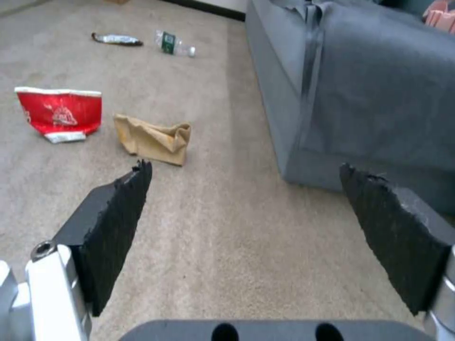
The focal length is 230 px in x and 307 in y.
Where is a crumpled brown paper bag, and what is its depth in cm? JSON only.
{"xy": [153, 139], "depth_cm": 55.6}
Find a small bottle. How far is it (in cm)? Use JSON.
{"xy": [173, 43], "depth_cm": 102.9}
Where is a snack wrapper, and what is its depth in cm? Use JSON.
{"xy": [116, 39], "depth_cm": 100.8}
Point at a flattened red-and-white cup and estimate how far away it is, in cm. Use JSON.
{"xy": [59, 114], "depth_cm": 53.6}
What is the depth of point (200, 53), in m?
1.143
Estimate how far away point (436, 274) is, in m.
0.077
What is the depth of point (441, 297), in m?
0.076
